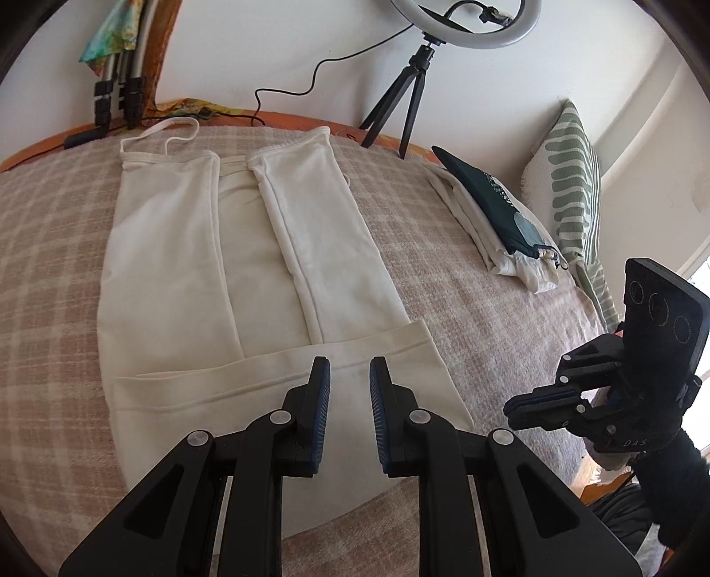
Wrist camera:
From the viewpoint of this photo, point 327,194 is 238 millimetres away.
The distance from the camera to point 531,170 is 635 millimetres.
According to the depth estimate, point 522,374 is 236 millimetres from the camera.
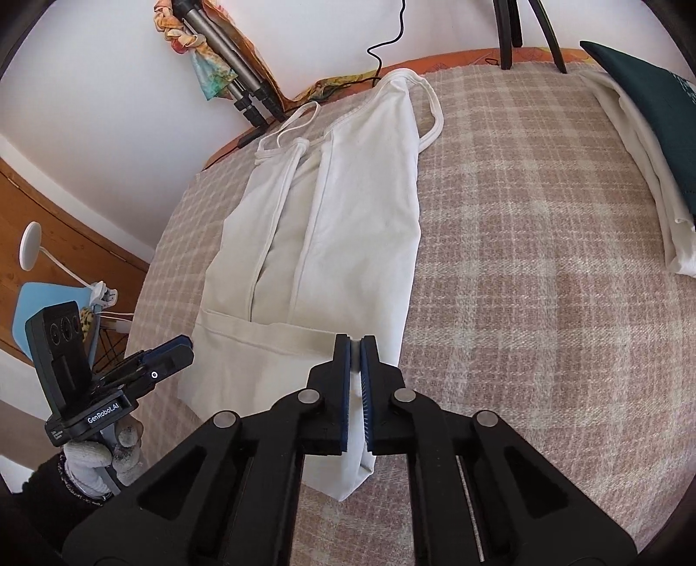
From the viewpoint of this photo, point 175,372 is 174 millimetres away.
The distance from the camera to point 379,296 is 151 millimetres.
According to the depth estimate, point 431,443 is 55 millimetres from the camera.
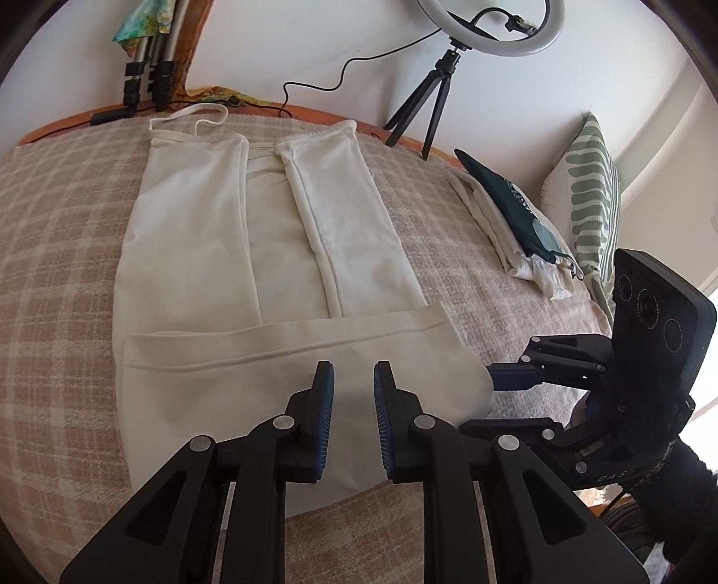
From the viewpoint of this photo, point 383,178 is 312 millimetres away.
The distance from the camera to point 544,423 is 107 millimetres.
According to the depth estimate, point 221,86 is 285 millimetres from the camera.
